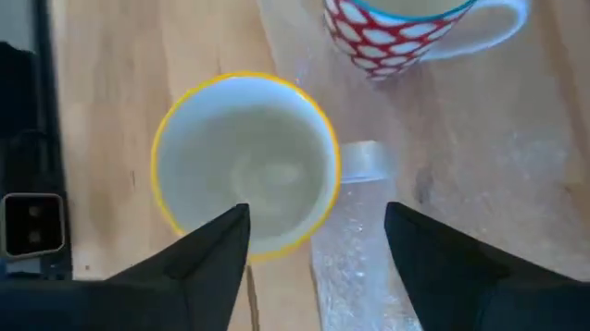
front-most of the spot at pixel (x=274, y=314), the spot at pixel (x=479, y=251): The spot at pixel (x=479, y=251).
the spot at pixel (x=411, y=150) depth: 0.231m.
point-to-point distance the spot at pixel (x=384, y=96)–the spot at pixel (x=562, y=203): 0.155m.
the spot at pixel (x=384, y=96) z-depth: 0.236m.
